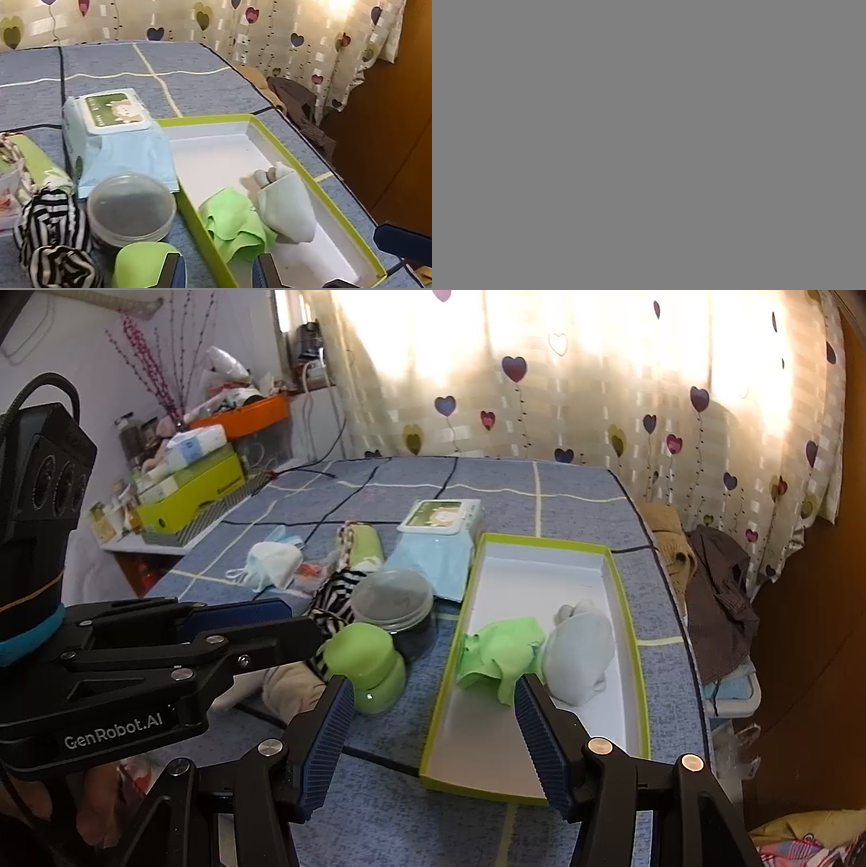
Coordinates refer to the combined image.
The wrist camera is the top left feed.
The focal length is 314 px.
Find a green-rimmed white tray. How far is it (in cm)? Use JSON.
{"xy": [320, 199], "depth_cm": 34.7}
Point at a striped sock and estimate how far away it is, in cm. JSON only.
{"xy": [58, 244], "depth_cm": 23.2}
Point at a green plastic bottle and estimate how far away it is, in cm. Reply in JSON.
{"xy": [142, 270], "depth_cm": 19.9}
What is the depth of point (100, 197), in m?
0.236
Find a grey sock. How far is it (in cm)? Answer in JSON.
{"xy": [287, 201], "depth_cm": 30.6}
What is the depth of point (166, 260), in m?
0.114
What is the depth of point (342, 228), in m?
0.321
